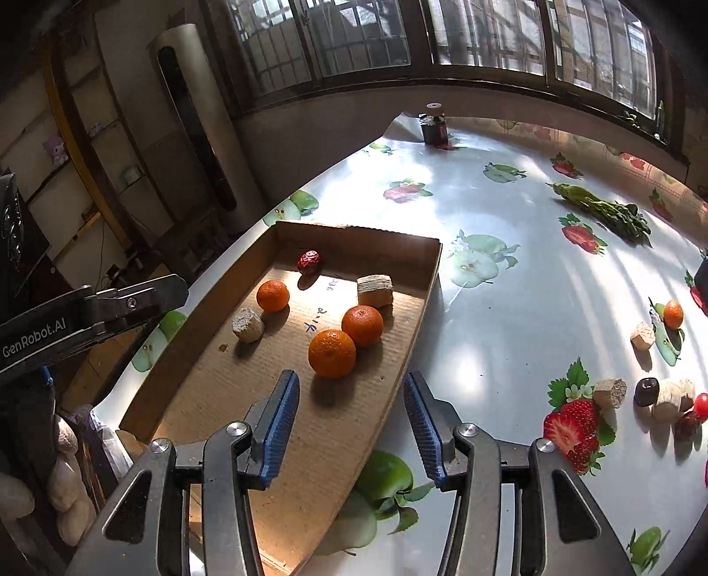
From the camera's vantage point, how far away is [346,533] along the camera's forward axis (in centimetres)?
13.1

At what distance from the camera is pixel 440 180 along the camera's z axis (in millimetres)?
384

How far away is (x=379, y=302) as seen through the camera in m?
0.230

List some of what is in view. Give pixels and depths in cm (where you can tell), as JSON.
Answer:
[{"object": "lone orange", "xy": [674, 313]}, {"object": "dark jar", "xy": [434, 124], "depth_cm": 46.2}, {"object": "tablecloth", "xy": [487, 310], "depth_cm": 21.8}, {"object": "pale chunk", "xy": [375, 290], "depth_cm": 22.4}, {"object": "small tomato", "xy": [700, 404]}, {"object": "dark plum", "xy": [646, 391]}]

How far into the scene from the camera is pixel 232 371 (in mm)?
227

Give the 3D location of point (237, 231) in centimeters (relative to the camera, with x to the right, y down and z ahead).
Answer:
(-83.5, -55.0, 185.2)

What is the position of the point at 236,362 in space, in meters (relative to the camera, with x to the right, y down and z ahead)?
(-0.105, 0.052, 0.233)

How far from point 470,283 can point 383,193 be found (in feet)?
0.712

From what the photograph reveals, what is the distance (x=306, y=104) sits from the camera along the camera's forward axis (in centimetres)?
122.4

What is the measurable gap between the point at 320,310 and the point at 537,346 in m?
0.197

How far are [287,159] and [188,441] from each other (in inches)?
71.06

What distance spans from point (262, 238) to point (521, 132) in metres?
0.580

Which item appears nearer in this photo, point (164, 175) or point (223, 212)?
point (164, 175)

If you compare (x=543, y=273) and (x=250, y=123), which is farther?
(x=250, y=123)

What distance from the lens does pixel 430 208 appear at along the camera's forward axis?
334 millimetres

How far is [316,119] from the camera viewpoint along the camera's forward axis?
1279 mm

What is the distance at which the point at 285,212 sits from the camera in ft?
1.202

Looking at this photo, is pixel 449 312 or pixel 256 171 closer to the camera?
pixel 449 312
